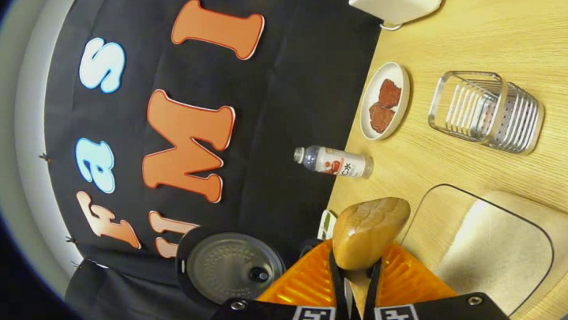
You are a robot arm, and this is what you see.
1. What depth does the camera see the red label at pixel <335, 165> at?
It's 58.4 centimeters away.
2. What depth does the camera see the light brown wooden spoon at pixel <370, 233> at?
It's 9.8 centimeters away.
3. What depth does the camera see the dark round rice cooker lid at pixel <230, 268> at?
It's 46.8 centimeters away.
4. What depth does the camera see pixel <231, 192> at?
It's 89.5 centimeters away.
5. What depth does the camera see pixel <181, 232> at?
It's 94.8 centimeters away.
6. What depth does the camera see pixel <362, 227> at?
It's 9.9 centimeters away.
